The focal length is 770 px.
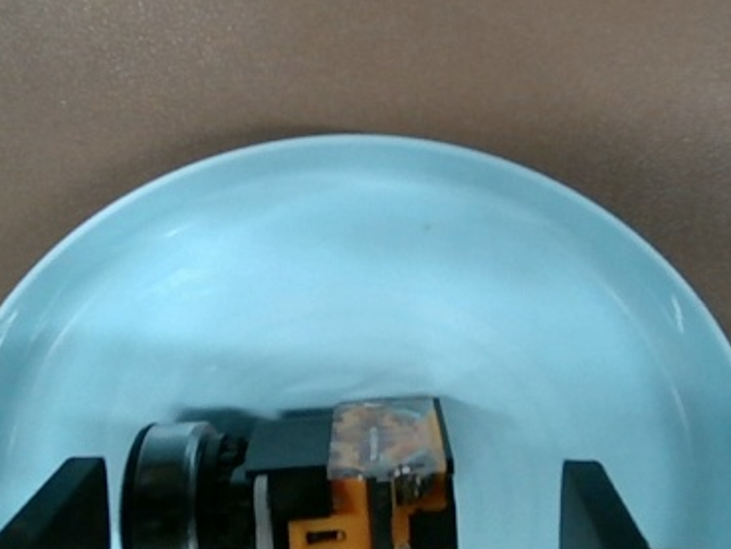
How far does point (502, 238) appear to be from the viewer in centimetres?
16.9

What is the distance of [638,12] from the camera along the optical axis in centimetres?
16.7

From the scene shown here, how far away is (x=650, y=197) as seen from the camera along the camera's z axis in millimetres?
177

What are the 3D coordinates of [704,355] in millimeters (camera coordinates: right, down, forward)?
(75, 18, 169)

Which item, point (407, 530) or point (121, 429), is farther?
point (121, 429)

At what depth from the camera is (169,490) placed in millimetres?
158

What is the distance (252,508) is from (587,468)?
0.215ft

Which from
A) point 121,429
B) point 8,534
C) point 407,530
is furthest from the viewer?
point 121,429

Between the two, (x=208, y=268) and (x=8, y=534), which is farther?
(x=208, y=268)

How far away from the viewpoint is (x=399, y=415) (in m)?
0.175

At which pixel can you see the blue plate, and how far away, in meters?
[339, 242], 0.171 meters

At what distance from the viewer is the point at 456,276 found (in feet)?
0.568

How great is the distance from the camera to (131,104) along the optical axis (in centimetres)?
17.1

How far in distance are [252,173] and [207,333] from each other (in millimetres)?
40

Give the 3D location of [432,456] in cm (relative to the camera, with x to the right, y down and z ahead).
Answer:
(1.4, 3.7, 15.9)

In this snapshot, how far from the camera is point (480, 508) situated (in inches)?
7.41

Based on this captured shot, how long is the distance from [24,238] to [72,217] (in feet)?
0.040

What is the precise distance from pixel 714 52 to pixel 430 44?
0.213ft

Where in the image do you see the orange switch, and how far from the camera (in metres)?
[317, 504], 0.154 metres
